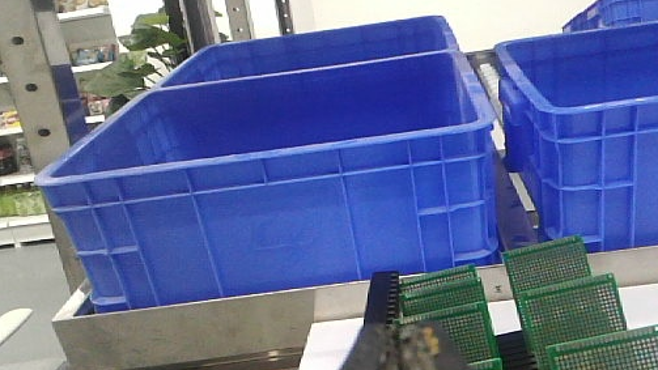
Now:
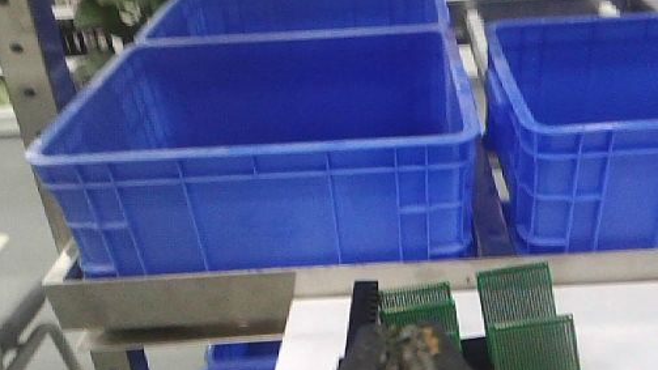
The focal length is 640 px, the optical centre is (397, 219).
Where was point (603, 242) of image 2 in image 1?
[641, 238]
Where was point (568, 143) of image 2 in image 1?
[590, 124]
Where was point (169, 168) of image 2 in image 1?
[178, 181]
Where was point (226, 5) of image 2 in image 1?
[242, 65]
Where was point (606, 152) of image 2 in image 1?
[632, 131]
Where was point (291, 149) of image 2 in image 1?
[301, 153]
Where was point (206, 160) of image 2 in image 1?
[214, 170]
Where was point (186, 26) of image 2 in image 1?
[202, 78]
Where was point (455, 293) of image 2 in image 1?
[486, 302]
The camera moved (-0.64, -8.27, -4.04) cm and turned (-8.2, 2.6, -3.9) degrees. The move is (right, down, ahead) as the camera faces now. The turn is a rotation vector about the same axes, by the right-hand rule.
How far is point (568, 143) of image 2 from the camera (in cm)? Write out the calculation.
Match in image 1: (590, 124)
Lens distortion: small
Without the rotation = (590, 124) rotated by (8.2, -2.6, 3.9) degrees = (573, 42)
Shift in y = 42 - 143 = -101 px
Pixels from centre = 42 - 219 = -177 px
Depth = (focal length * move down - pixels from centre * move ahead) / shift = (640 * (-8.27) - (-177) * (-4.04)) / (-101) = (-5292.8 - 715.08) / (-101) = -6007.88 / (-101) = 59.5 cm
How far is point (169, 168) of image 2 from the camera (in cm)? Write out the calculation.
Match in image 1: (178, 181)
Lens distortion: small
Without the rotation = (178, 181) rotated by (8.2, -2.6, 3.9) degrees = (146, 70)
Shift in y = 70 - 168 = -98 px
Pixels from centre = 70 - 219 = -149 px
Depth = (focal length * move down - pixels from centre * move ahead) / shift = (640 * (-8.27) - (-149) * (-4.04)) / (-98) = (-5292.8 - 601.96) / (-98) = -5894.76 / (-98) = 60.2 cm
